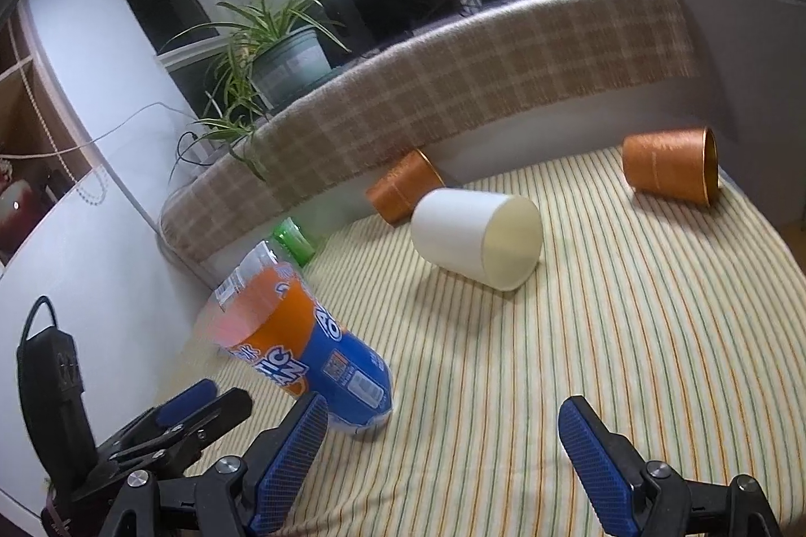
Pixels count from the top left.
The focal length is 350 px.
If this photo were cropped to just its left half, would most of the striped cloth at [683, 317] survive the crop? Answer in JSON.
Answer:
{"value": "no"}
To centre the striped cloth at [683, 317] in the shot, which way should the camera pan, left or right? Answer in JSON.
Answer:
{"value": "right"}
